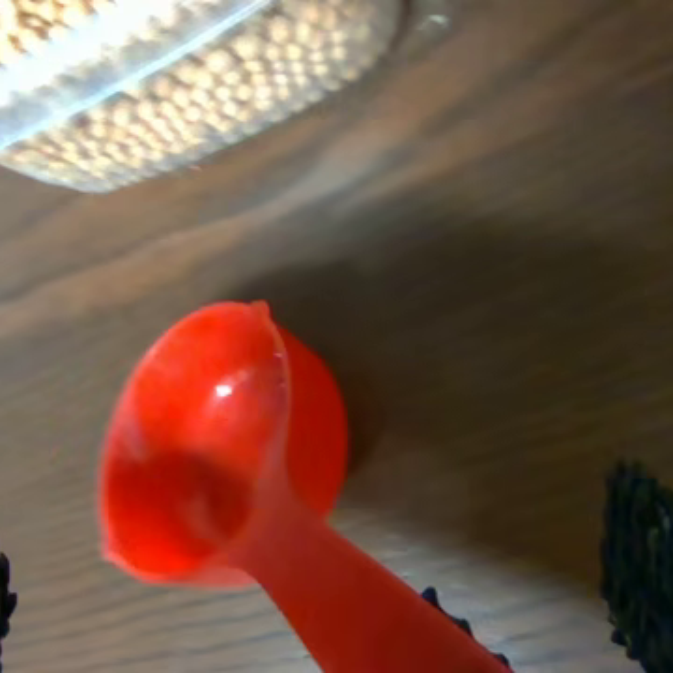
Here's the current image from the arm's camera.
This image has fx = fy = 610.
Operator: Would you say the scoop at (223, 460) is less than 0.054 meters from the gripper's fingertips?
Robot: Nope.
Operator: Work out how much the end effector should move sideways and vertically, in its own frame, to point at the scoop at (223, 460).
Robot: Left 0.016 meters, down 0.028 meters.
